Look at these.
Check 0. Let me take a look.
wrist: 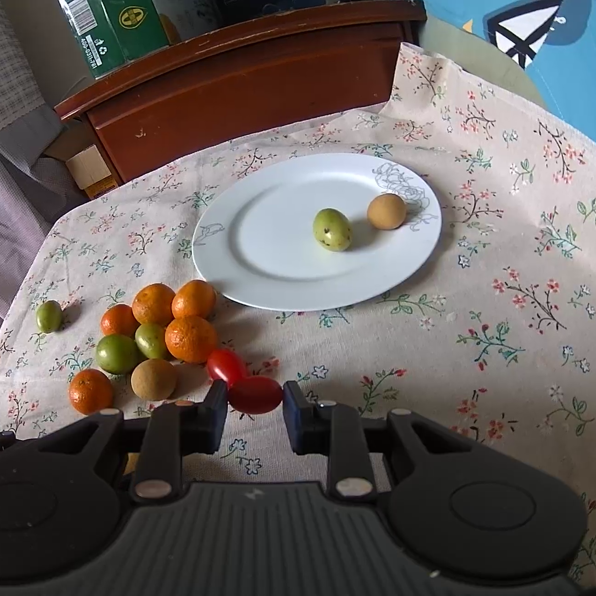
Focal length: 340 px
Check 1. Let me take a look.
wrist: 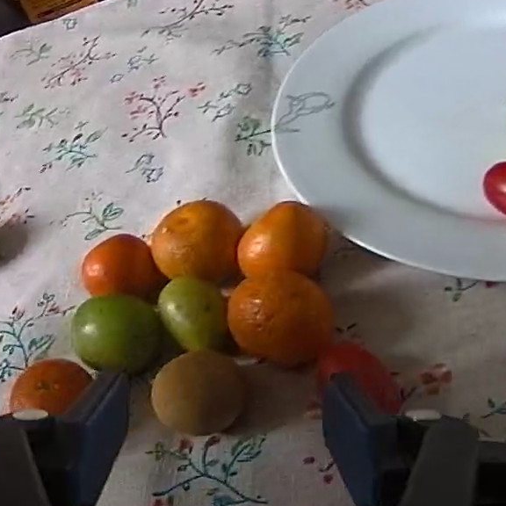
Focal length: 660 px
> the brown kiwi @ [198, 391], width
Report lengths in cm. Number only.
3.1
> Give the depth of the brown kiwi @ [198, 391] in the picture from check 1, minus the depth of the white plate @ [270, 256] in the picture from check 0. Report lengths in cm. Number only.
-6.7
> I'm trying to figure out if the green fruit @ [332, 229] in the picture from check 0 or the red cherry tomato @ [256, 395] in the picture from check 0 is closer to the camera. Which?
red cherry tomato
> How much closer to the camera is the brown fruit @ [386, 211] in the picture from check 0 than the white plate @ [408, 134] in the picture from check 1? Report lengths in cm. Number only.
3.9
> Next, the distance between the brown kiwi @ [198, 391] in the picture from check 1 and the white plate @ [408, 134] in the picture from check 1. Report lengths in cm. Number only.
14.3
